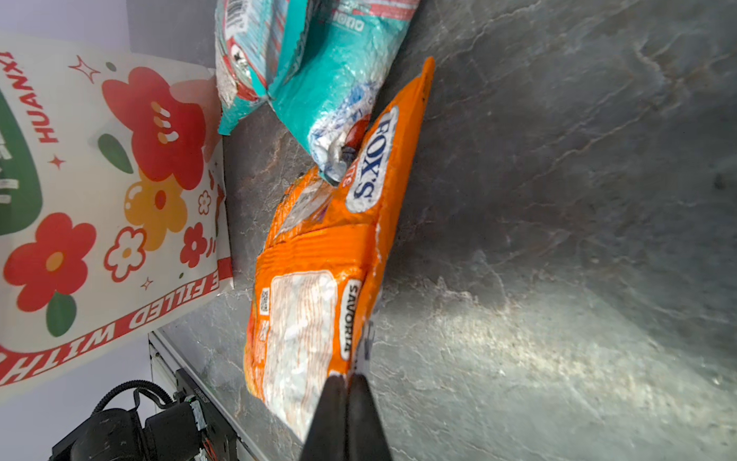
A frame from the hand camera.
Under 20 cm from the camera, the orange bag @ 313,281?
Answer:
yep
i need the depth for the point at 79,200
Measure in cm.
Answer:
19.8 cm
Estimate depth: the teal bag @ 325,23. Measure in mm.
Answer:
139 mm
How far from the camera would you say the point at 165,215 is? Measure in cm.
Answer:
25.7 cm
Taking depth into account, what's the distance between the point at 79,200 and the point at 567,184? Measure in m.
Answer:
0.250 m
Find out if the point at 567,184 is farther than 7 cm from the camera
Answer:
yep
